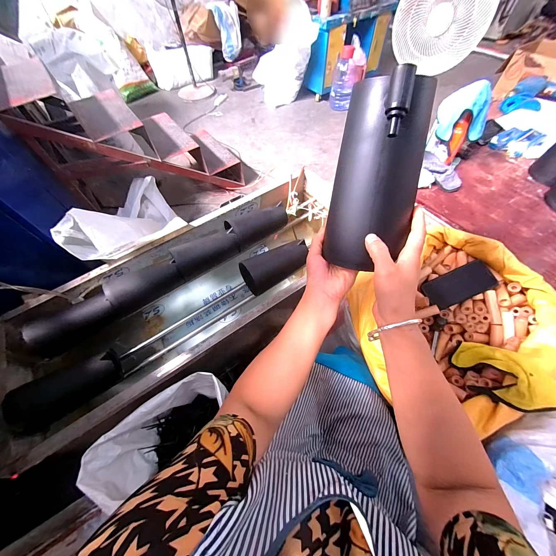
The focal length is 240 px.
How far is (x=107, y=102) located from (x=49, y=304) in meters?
1.285

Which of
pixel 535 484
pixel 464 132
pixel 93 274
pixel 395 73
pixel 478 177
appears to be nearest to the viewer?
pixel 395 73

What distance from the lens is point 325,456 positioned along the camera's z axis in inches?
18.92

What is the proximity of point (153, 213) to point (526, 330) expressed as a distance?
170.2 centimetres

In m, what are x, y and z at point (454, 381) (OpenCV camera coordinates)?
(0.395, 0.232, 0.528)

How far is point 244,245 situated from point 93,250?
0.586m

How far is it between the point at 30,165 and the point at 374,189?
57.42 inches

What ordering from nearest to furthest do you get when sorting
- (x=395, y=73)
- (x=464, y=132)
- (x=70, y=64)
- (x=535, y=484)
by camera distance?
(x=395, y=73) → (x=535, y=484) → (x=464, y=132) → (x=70, y=64)

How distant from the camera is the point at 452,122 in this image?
0.699 meters

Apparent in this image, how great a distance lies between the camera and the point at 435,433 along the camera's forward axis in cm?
28.0

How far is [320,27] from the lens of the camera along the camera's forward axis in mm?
1993

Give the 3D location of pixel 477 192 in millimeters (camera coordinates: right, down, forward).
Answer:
(625, -267, 739)

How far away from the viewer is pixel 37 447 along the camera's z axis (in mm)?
603

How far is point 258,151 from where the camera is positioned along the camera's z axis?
2.125m

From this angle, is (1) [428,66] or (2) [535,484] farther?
(1) [428,66]

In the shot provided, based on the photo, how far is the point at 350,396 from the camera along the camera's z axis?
1.743 ft

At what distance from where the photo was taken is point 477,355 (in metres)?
0.513

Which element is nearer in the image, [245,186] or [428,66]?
[428,66]

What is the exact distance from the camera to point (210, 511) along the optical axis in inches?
7.64

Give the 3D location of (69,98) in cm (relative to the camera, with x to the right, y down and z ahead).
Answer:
(-135.8, -116.7, 153.9)

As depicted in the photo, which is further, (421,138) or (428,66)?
(428,66)

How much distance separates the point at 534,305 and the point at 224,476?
0.707m

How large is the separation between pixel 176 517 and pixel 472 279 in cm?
72.9
